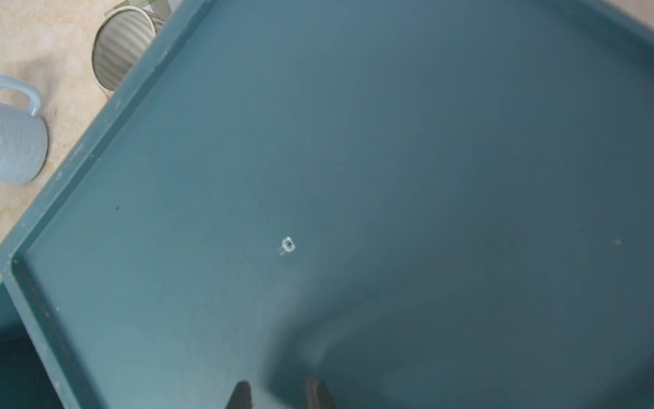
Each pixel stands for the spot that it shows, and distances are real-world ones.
[request] what is distance between the spot at (x=120, y=168) and the spot at (x=410, y=253)
Spell it out.
[reply] four inches
[request] How far away does the spot at (x=208, y=246) sit from the point where this was shot? Spell it out.
[reply] four inches
[request] Need to know the nearer one: the spot at (x=120, y=168) or the spot at (x=410, y=253).
[reply] the spot at (x=410, y=253)
[request] depth of the spot at (x=126, y=229)
Spell it out.
[reply] five inches
[request] Can you tell how far the spot at (x=209, y=356) is from the camera? Spell it out.
[reply] four inches
[request] please estimate depth for the spot at (x=179, y=188)
Spell it out.
[reply] four inches
